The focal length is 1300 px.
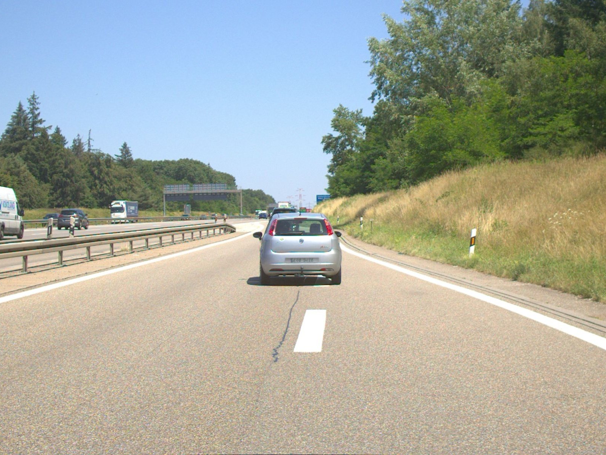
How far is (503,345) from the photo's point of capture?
49.0 ft

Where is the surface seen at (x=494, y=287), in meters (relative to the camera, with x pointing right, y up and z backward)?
(3.88, -1.20, -26.47)

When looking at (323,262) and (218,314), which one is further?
(323,262)

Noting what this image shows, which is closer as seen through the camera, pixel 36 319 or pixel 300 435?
pixel 300 435

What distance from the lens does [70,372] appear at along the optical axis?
12353 mm

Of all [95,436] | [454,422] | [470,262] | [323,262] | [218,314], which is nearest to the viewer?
[95,436]

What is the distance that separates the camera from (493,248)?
123 ft

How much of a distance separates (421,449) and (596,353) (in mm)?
6344

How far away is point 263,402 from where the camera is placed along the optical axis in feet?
34.6

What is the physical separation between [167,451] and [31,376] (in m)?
3.99

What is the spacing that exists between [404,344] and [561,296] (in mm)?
8919

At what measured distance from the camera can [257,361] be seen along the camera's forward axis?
13379 mm

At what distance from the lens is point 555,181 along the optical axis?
46279 mm

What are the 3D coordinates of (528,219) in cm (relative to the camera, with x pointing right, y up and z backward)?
(679, 24, -3923)

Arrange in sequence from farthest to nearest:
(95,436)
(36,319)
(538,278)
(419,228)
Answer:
(419,228), (538,278), (36,319), (95,436)

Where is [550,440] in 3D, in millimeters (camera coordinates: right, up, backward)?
(1665, -1421, -8782)

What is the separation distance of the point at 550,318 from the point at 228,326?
5005 mm

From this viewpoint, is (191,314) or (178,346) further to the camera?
(191,314)

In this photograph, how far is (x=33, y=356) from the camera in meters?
13.6

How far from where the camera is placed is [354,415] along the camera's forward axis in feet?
32.2

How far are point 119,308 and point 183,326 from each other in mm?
3091

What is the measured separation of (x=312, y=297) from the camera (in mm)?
23151

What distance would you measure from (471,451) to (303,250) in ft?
54.9
